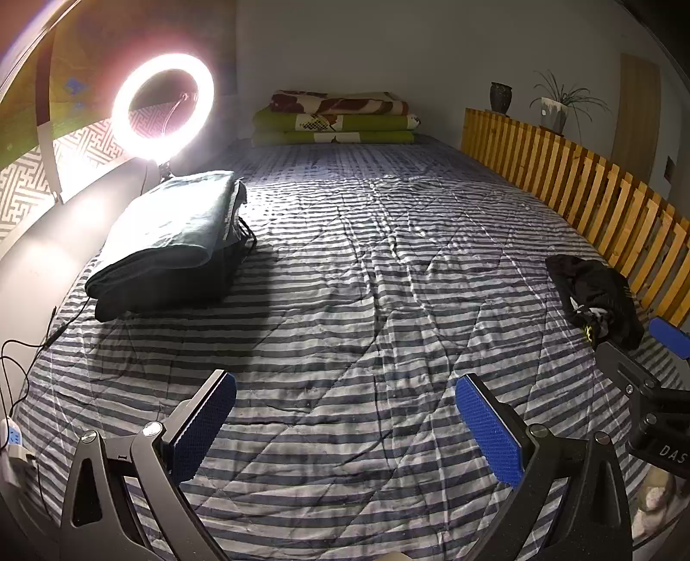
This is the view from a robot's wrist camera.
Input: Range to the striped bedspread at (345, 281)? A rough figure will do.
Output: About 42 cm
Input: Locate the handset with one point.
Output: Can't see any handset
